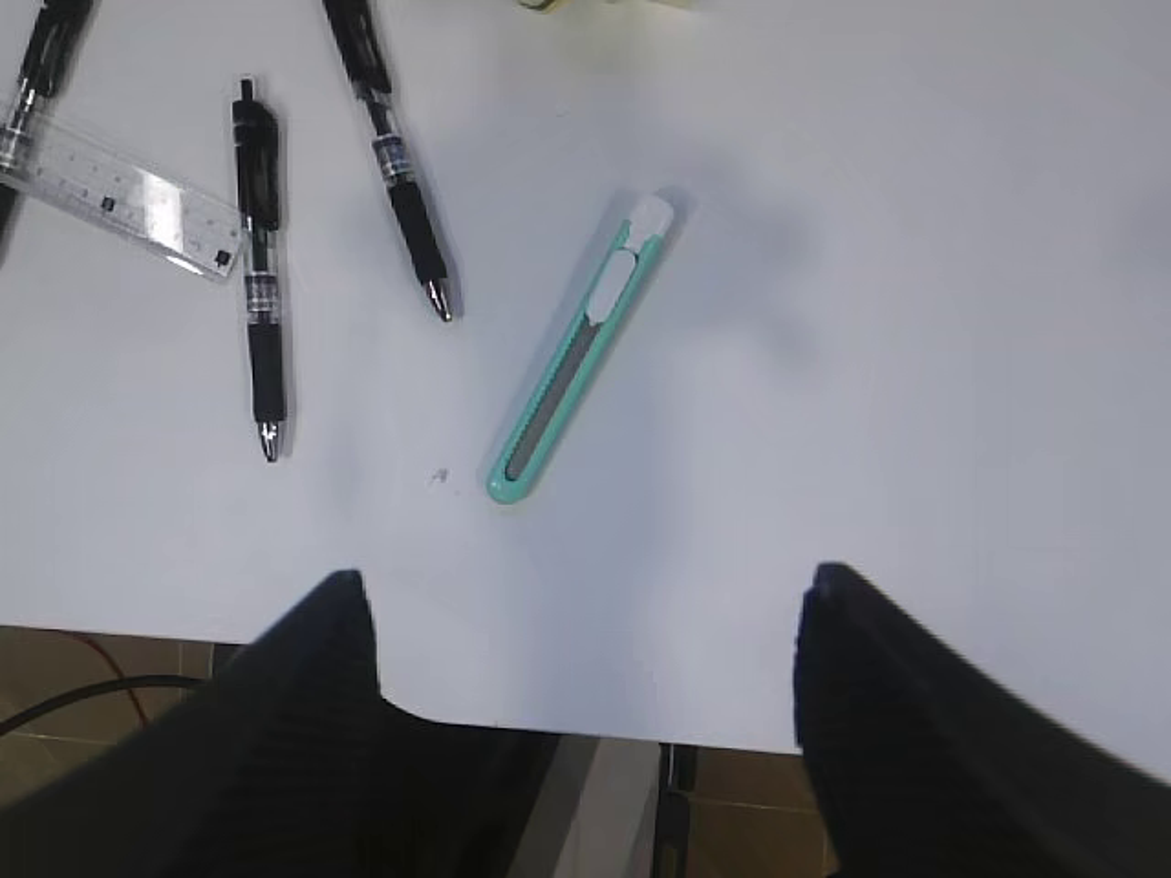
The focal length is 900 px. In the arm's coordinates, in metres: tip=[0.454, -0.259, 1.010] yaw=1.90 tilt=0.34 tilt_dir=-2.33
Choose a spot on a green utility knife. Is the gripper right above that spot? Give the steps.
Green utility knife: at (635, 247)
Where the gripper would land: (664, 396)
Gap right in the picture ≈ -0.011 m
Gap up in the picture ≈ 0.055 m
Picture right, in the arm's axes = (cos(yaw), sin(yaw)) = (cos(1.90), sin(1.90)) = (-0.323, 0.946)
Picture up, in the arm's axes = (-sin(yaw), cos(yaw)) = (-0.946, -0.323)
Move = gap right × picture right + gap up × picture up = -0.011 × (-0.323, 0.946) + 0.055 × (-0.946, -0.323) = (-0.048, -0.028) m
Target = tip + move = (0.454, -0.259) + (-0.048, -0.028) = (0.406, -0.287) m
Length of the move = √((-0.048)² + (-0.028)²) = 0.056 m
Lined up (within 0.02 m)? 0.056 ≥ 0.02, so no
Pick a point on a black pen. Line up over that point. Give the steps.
Black pen: at (46, 77)
Where the gripper would land: (664, 396)
Gap right in the picture ≈ -0.247 m
Gap up in the picture ≈ 0.125 m
Picture right, in the arm's axes = (cos(yaw), sin(yaw)) = (cos(1.90), sin(1.90)) = (-0.323, 0.946)
Picture up, in the arm's axes = (-sin(yaw), cos(yaw)) = (-0.946, -0.323)
Move = gap right × picture right + gap up × picture up = -0.247 × (-0.323, 0.946) + 0.125 × (-0.946, -0.323) = (-0.038, -0.274) m
Target = tip + move = (0.454, -0.259) + (-0.038, -0.274) = (0.416, -0.533) m
Length of the move = √((-0.038)² + (-0.274)²) = 0.277 m
Lined up to begin with (within 0.02 m)? 0.277 ≥ 0.02, so no
